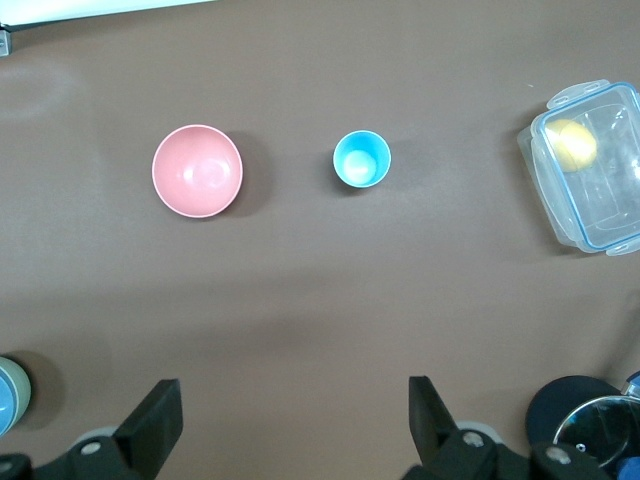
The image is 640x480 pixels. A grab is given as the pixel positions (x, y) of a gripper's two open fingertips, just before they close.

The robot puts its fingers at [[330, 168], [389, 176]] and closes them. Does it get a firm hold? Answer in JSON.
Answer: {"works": true}

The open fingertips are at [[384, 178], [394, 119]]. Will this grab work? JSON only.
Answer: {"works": false, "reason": "finger_hits_object"}

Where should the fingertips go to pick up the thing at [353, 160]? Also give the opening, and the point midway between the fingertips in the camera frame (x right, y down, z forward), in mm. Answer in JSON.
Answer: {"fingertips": [[337, 182], [391, 156]], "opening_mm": 90, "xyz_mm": [63, -110, 588]}

